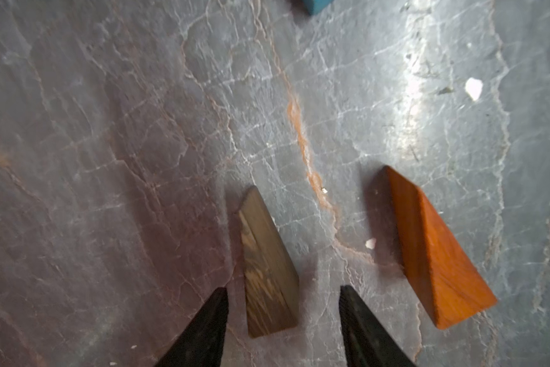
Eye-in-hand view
### Say whether I should move up or down, in my camera's view, to point at the dark wedge.
up

### How far is the dark wedge laterally from where the fingertips are (m)?
left 0.006 m

